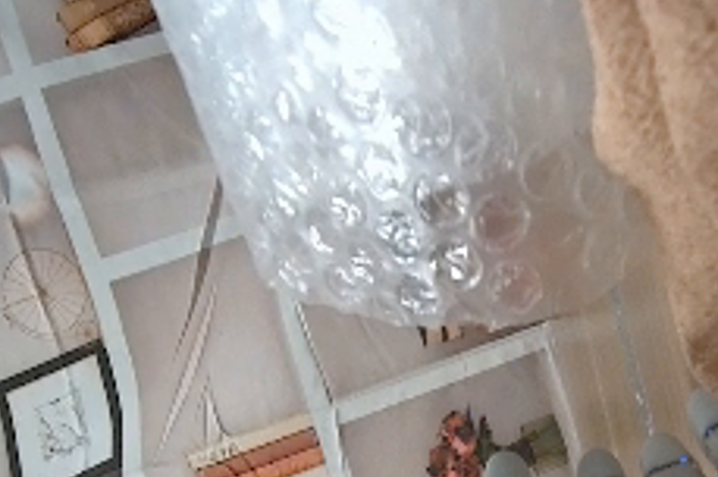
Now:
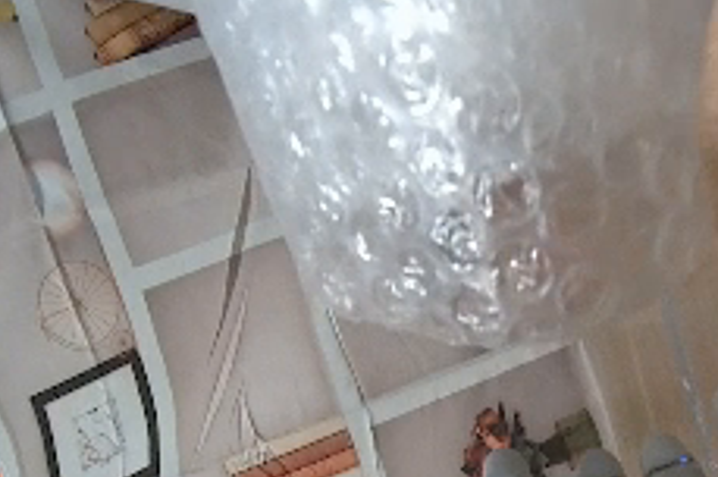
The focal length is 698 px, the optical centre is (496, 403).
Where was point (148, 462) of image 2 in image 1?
[111, 454]
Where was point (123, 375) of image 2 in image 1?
[88, 365]
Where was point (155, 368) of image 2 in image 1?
[120, 360]
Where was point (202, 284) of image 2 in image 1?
[169, 277]
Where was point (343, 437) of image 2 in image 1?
[309, 435]
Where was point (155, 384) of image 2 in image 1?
[120, 376]
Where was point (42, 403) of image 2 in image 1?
[4, 391]
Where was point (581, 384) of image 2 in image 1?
[548, 391]
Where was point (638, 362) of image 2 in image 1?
[598, 372]
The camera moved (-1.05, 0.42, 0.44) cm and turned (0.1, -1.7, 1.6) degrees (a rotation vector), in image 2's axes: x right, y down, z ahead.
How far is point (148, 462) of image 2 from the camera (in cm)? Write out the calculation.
Same point in image 1: (111, 454)
Lens distortion: small
Corrected for the turn = (111, 454) rotated by (-0.1, 1.7, -1.6) degrees = (139, 465)
Shift in x = 139 - 148 = -9 px, too small to triangulate
Depth ~ 58.3 cm
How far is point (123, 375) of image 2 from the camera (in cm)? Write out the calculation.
Same point in image 1: (88, 365)
Lens distortion: small
Corrected for the turn = (88, 365) rotated by (-0.1, 1.7, -1.6) degrees = (114, 378)
Shift in x = 114 - 123 = -9 px, too small to triangulate
Depth ~ 59.0 cm
